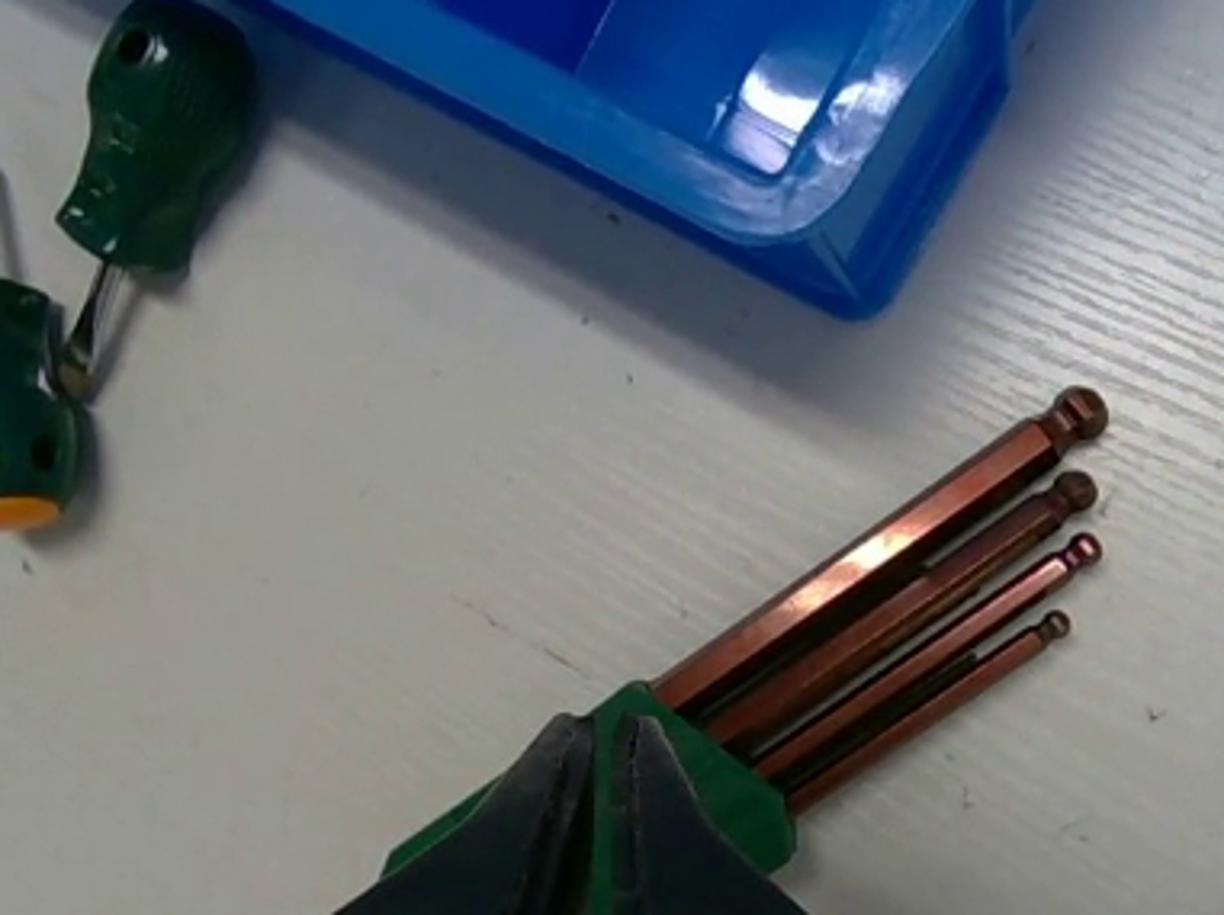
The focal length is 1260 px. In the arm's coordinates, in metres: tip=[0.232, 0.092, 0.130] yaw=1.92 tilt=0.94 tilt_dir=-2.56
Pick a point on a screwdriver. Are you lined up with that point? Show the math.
Screwdriver: at (175, 72)
Going straight down, the gripper lands at: (788, 698)
Gap right in the picture ~ -0.135 m
Gap up in the picture ~ 0.136 m
Picture right, in the arm's axes = (cos(yaw), sin(yaw)) = (cos(1.92), sin(1.92)) = (-0.342, 0.940)
Picture up, in the arm's axes = (-sin(yaw), cos(yaw)) = (-0.940, -0.342)
Move = gap right * picture right + gap up * picture up = -0.135 * (-0.342, 0.940) + 0.136 * (-0.940, -0.342) = (-0.082, -0.173) m
New position = tip + move = (0.232, 0.092) + (-0.082, -0.173) = (0.150, -0.081) m
Distance to move = sqrt((-0.082)**2 + (-0.173)**2) = 0.191 m
Lined up (within 0.02 m)? 0.191 >= 0.02, so no
